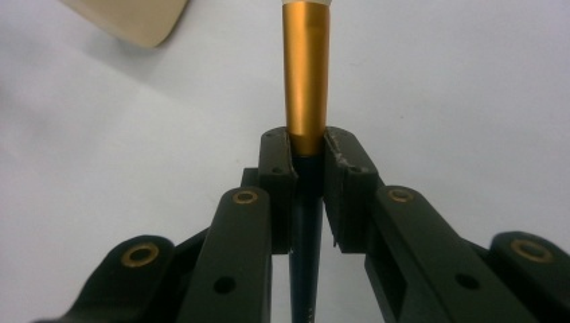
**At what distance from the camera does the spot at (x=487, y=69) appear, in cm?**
approximately 16.4 cm

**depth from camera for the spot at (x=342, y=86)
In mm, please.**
approximately 192 mm

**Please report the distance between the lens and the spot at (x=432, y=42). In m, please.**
approximately 0.178 m

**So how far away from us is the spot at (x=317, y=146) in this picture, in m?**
approximately 0.091 m

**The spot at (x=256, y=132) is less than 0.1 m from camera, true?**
no

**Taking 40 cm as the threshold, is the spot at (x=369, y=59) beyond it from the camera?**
no

